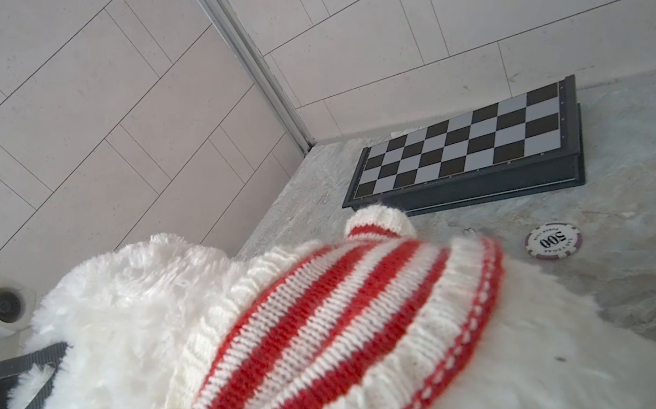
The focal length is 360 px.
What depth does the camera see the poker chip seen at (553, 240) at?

Approximately 390mm.

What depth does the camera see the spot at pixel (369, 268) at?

Approximately 103mm.

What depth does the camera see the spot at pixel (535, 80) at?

Approximately 571mm.

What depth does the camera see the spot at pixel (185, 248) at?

Approximately 152mm.

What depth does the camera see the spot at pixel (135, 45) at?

Approximately 612mm.

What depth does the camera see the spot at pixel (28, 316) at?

Approximately 191mm.

